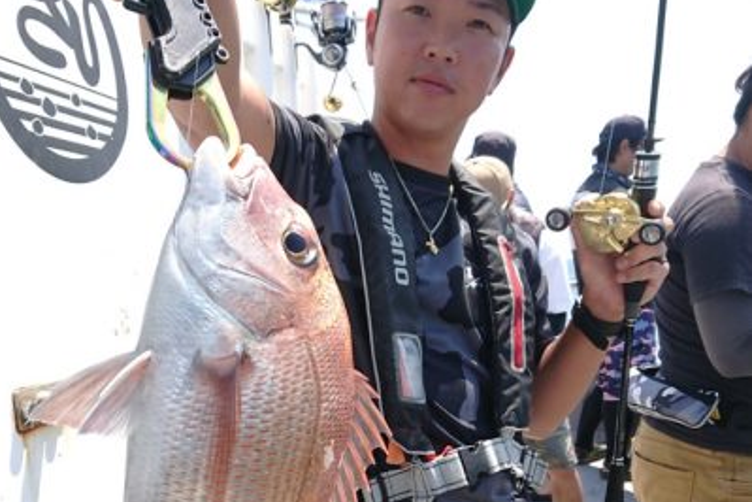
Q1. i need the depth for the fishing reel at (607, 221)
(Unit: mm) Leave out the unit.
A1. 1198

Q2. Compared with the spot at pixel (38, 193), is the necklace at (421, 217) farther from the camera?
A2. yep

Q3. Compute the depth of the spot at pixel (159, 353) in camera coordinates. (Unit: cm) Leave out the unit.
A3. 77.9

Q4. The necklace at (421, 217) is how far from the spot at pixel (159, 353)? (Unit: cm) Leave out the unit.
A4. 46.6

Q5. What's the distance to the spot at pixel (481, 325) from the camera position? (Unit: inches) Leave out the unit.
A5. 45.8

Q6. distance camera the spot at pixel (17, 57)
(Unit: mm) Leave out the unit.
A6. 935

